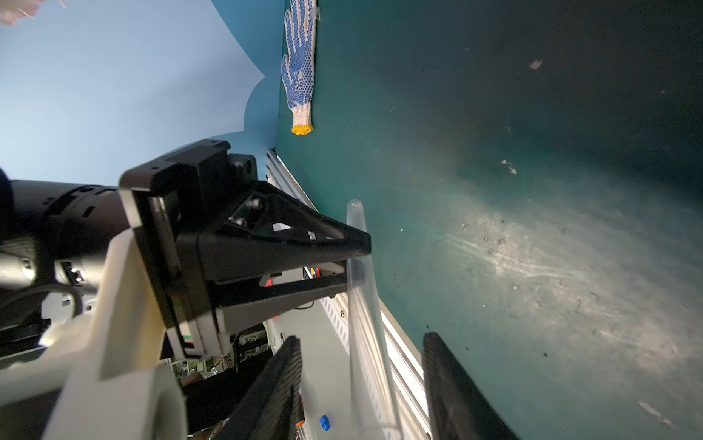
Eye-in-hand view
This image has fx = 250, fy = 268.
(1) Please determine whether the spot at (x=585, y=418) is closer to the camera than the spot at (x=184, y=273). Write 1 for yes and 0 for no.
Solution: 0
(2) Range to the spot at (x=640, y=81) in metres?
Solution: 0.118
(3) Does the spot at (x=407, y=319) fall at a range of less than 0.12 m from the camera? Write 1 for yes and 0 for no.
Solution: 0
